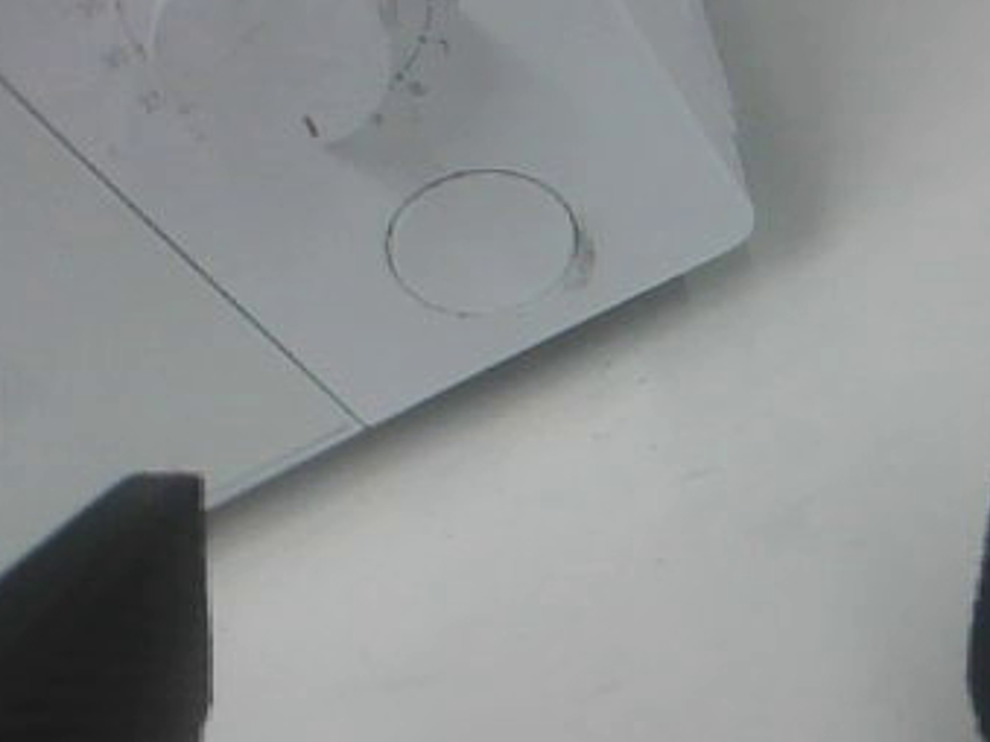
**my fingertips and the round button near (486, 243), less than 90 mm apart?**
no

